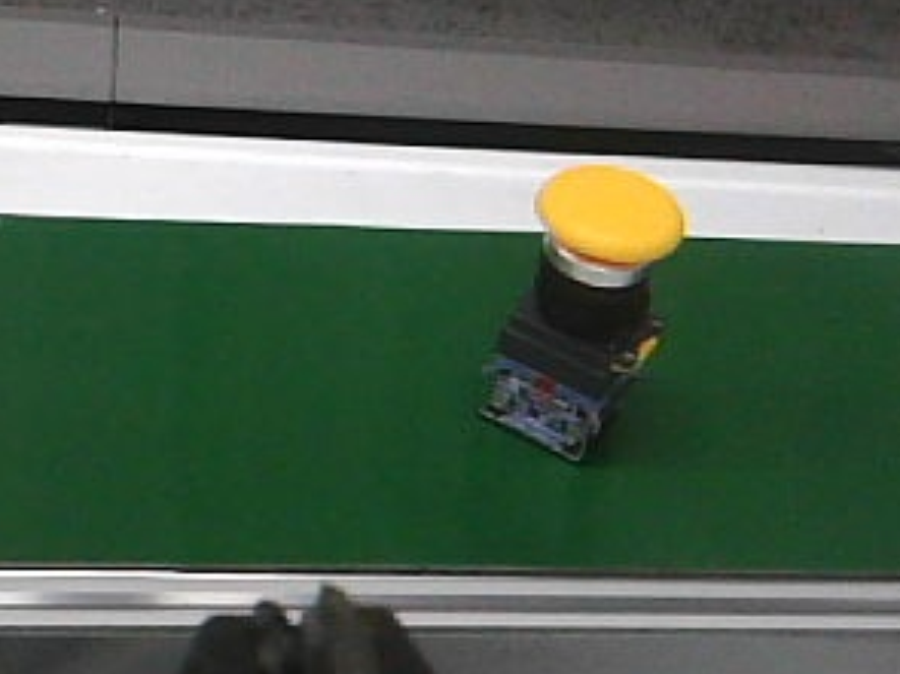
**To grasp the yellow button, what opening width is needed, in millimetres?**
36mm

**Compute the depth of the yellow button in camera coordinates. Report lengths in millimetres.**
382mm

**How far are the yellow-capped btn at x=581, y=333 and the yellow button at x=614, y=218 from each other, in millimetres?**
31mm

